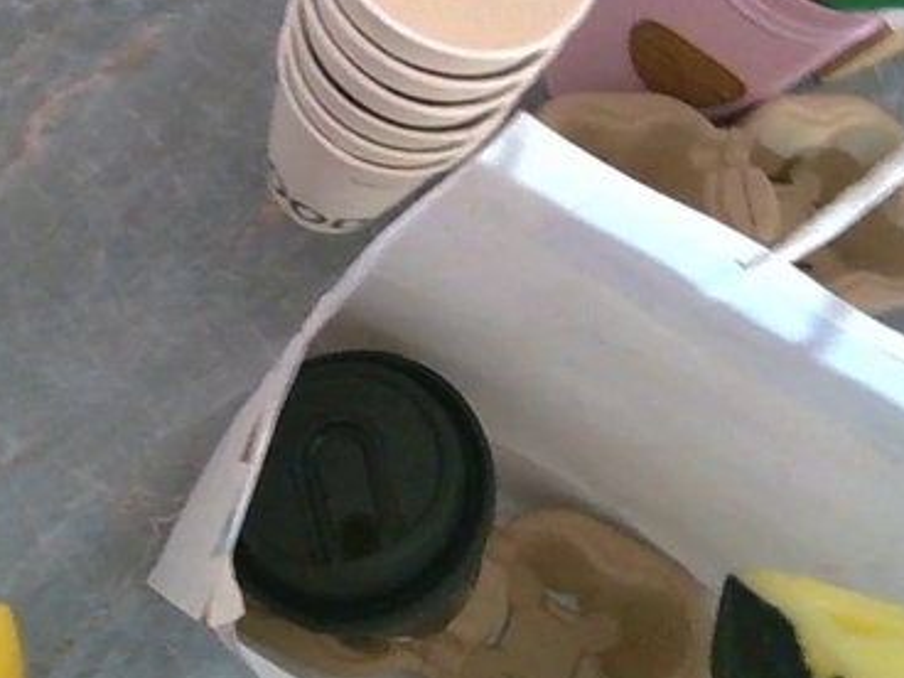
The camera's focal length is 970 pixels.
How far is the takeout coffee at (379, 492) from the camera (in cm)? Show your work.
Actual size: about 8.6 cm
Opposite edges: (329, 634), (424, 368)
Size in pixels = sqrt((424 - 329)^2 + (634 - 368)^2) = 282 px
Distance = focal length * actual size / size in pixels = 970 * 8.6 / 282 = 29.6 cm
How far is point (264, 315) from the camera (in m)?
0.442
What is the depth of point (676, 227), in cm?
19.9
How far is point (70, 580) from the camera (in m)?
0.390
